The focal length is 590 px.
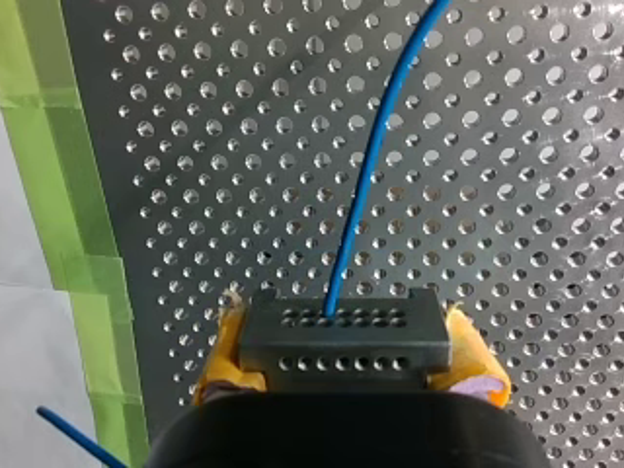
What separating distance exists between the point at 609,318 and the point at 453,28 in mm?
190

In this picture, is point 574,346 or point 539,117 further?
point 574,346

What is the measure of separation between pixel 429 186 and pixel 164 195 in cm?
15.6

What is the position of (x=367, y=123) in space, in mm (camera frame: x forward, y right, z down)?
(315, 30, -59)

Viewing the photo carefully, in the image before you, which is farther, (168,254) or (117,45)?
(168,254)

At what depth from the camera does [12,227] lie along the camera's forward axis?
378 millimetres

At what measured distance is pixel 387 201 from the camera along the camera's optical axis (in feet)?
1.083

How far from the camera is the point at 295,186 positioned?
336 mm

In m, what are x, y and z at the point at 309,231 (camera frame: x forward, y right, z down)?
(0.345, -0.002, -0.002)

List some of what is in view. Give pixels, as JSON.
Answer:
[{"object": "black connector", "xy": [346, 332]}, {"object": "blue cable", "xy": [367, 176]}]

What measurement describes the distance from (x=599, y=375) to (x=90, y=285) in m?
0.326

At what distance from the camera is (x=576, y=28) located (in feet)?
0.923

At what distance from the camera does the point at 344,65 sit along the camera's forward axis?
305mm

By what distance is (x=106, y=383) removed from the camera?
41.6cm

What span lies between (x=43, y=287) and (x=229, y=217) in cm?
14.1

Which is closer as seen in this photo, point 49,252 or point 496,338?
point 496,338

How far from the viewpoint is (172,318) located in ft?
1.264

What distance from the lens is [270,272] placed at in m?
0.360
